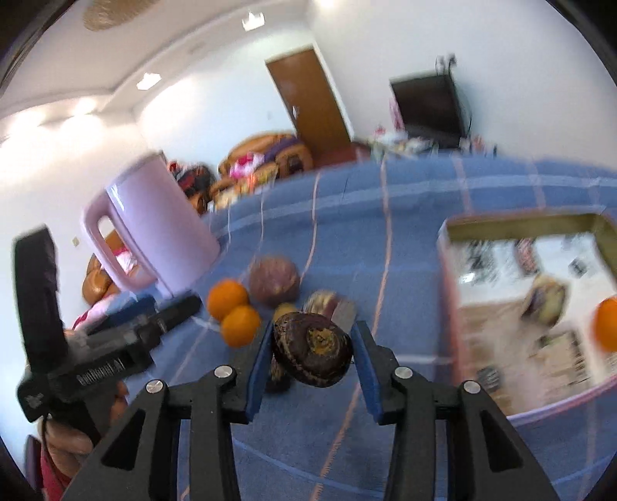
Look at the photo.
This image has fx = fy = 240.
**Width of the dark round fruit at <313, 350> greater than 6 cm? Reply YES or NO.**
NO

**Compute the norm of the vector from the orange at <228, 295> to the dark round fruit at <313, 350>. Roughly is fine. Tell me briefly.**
Around 15 cm, point to point.

